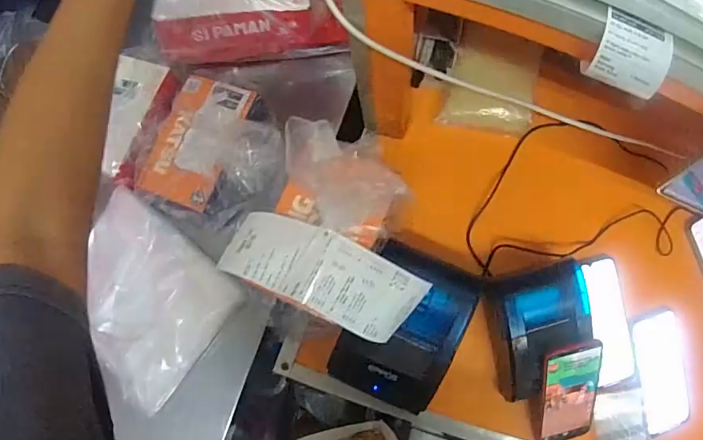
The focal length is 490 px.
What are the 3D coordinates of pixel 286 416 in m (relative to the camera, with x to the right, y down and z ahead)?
(-0.147, 0.453, 1.066)

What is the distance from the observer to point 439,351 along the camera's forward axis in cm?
51.3

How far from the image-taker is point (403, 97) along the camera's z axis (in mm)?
553

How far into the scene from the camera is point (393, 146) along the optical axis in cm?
65.4

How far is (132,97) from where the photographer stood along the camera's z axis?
24.71 inches

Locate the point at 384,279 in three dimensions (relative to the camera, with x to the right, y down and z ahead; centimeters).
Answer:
(3.3, 5.9, 48.8)

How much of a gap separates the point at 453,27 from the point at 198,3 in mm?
334

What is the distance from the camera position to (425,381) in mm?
519

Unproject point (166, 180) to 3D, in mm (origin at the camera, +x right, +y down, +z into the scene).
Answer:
(-235, -52, 596)

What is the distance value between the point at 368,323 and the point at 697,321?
1.584 feet

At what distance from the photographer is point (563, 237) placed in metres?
0.607

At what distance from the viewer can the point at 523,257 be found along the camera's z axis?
608 mm

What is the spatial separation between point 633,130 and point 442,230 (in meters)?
0.346

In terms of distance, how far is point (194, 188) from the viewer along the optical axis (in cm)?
57.7

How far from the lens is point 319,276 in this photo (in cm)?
49.0
